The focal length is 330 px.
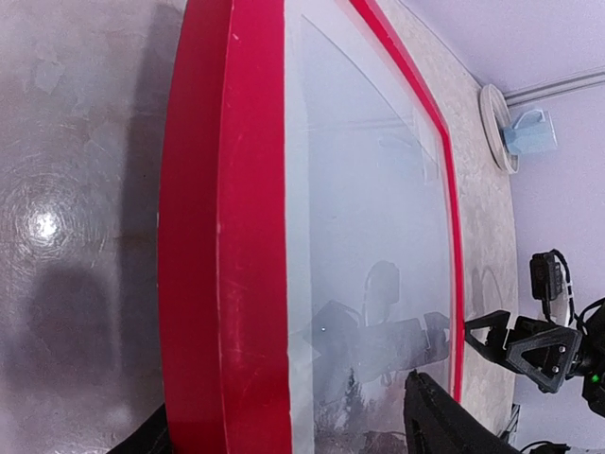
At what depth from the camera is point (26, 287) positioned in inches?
4.06

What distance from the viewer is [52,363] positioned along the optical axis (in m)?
0.105

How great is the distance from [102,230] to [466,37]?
613 mm

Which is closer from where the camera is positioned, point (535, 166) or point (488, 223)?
point (488, 223)

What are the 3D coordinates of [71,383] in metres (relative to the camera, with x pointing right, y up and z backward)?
(-0.100, -0.067, -0.109)

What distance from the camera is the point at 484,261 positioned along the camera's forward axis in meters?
0.435

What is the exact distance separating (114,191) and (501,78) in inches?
29.80

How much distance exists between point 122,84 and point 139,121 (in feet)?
0.073

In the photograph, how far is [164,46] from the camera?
0.155 metres

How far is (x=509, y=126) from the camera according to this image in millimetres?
579

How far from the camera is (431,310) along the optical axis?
24.3cm

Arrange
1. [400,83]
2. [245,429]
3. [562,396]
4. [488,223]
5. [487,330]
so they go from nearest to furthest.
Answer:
1. [245,429]
2. [400,83]
3. [487,330]
4. [488,223]
5. [562,396]

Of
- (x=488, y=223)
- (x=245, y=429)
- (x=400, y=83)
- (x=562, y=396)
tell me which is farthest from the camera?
(x=562, y=396)

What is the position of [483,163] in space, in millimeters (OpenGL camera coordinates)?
(298, 107, -492)

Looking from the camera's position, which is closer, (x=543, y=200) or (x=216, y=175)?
(x=216, y=175)

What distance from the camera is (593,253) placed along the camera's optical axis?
0.512 m

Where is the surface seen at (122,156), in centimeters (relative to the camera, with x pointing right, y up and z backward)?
(-8.5, 3.3, -13.8)

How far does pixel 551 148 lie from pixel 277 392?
70.2cm

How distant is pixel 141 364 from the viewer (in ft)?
0.435

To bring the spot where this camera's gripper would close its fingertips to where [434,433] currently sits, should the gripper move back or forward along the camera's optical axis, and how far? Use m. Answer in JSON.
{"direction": "back", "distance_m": 0.026}

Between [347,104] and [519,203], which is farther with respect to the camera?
[519,203]

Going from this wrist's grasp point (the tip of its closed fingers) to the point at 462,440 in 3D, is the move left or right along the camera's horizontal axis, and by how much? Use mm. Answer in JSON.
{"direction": "right", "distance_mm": 33}

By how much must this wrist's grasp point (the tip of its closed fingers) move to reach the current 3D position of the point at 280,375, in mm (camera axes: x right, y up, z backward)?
(-7, 15, 19)

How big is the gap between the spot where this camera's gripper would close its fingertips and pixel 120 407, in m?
0.094

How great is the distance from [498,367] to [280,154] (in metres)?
0.576

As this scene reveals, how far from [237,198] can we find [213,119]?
19mm

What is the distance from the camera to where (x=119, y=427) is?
0.119 m
